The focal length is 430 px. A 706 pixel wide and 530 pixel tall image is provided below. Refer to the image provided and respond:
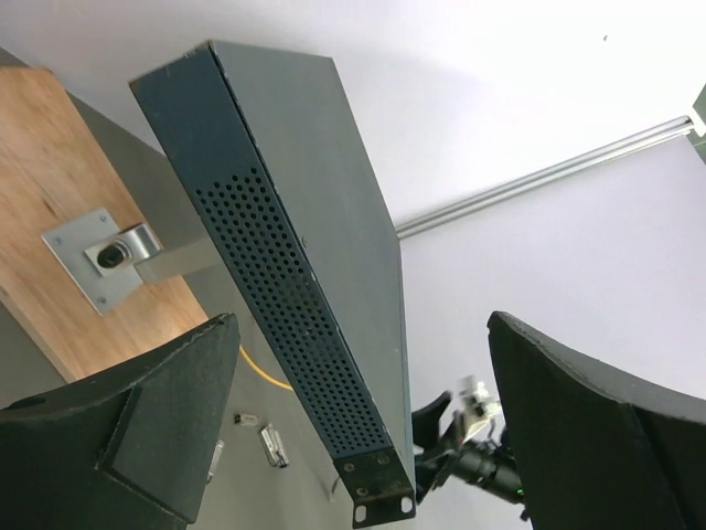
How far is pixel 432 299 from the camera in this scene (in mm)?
1060

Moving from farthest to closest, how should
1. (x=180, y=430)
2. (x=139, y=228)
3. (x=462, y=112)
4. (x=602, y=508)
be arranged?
(x=462, y=112) → (x=139, y=228) → (x=180, y=430) → (x=602, y=508)

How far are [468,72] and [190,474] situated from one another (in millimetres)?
711

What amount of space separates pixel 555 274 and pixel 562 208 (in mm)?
168

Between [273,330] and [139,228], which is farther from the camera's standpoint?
[139,228]

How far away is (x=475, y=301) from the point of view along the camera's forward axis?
1029mm

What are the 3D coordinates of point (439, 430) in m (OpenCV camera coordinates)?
(0.119, 0.243, 0.634)

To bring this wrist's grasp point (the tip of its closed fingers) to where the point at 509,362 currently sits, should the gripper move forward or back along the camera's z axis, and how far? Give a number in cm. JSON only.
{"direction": "back", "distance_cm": 2.3}

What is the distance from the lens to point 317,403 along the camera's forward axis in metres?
0.258

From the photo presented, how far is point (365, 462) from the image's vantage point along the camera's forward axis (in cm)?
27.4

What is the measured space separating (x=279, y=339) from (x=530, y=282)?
2.919 feet

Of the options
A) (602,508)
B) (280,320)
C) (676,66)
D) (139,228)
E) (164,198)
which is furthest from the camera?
(676,66)

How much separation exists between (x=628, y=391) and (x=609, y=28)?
2.627 ft

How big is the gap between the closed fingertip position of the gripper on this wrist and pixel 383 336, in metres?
0.194

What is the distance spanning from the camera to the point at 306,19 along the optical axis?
52.5 cm

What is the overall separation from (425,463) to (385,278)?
26.9 centimetres

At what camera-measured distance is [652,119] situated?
1000mm

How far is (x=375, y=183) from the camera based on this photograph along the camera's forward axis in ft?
2.015

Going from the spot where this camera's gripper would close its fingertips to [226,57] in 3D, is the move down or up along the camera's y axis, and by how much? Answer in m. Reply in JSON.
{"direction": "up", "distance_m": 0.113}

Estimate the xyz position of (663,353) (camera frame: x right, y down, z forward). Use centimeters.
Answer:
(64.1, 18.5, 89.6)

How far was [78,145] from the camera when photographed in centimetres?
51.2

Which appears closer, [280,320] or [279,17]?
[280,320]

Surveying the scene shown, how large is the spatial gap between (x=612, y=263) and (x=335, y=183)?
0.870 m

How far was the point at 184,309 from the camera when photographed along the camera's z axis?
0.590 meters

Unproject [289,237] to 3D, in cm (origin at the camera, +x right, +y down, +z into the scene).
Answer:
(-3.5, -1.4, 21.6)

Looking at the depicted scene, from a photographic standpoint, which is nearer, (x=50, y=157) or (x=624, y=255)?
(x=50, y=157)

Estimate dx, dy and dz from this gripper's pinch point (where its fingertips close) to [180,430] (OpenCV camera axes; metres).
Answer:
(-0.044, 0.021, -0.045)
